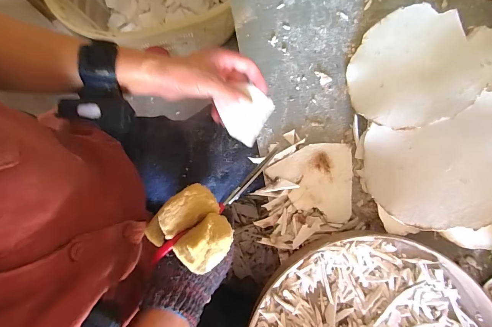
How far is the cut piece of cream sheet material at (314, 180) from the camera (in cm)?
40.4
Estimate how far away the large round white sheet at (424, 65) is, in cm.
40.3
